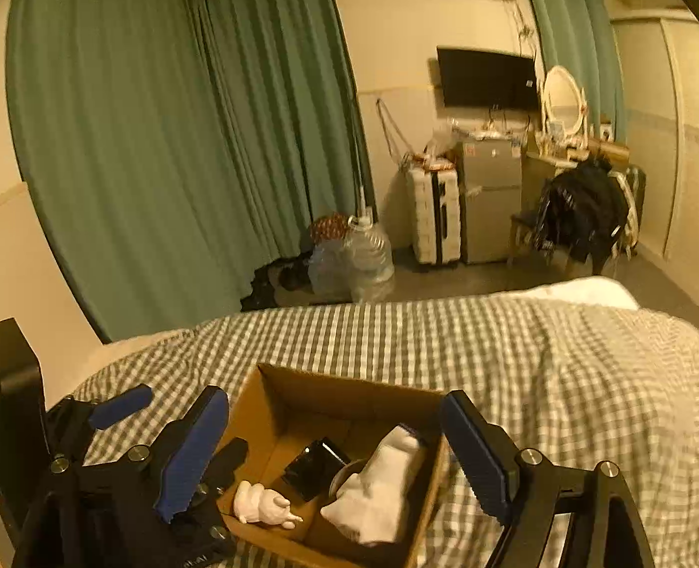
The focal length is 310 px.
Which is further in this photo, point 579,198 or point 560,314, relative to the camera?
point 579,198

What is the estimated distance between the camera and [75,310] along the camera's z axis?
629 mm

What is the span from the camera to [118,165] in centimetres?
88.3

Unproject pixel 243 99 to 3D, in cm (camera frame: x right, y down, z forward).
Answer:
(-72.3, -132.2, 181.2)

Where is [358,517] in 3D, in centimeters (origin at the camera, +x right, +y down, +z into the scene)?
(1.0, 20.1, 21.1)

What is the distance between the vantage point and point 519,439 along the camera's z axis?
28.7cm

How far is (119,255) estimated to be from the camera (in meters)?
0.90

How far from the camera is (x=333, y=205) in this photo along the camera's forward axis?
2321mm

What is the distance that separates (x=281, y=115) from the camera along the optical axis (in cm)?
190.0

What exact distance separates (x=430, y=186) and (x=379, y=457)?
1624mm

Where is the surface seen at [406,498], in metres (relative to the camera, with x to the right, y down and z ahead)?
(0.055, 0.197, 0.232)

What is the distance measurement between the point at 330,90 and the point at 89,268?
5.972ft

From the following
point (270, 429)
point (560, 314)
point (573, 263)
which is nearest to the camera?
point (270, 429)

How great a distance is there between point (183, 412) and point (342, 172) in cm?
204.6

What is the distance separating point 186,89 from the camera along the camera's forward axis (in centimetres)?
137.4

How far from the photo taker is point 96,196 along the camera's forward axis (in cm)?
78.5

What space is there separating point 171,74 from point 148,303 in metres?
1.27

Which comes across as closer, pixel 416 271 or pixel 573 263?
pixel 573 263

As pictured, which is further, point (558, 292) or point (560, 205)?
point (560, 205)

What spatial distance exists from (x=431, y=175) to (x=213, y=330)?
1.46 meters

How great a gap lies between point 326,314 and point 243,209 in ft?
5.94

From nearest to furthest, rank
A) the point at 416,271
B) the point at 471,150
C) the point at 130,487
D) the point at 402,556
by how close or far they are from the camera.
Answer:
the point at 130,487 < the point at 402,556 < the point at 471,150 < the point at 416,271

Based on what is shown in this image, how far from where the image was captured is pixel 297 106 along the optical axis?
187.9cm
